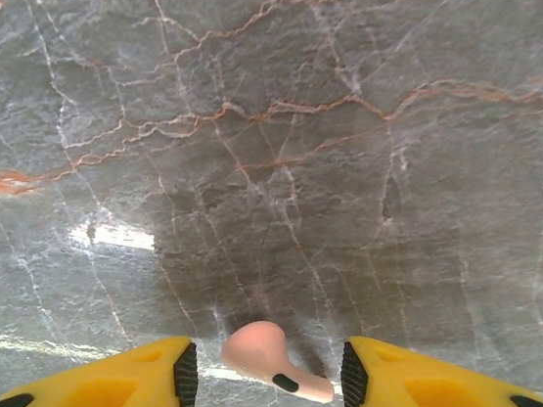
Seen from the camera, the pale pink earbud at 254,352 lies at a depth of 4 inches.
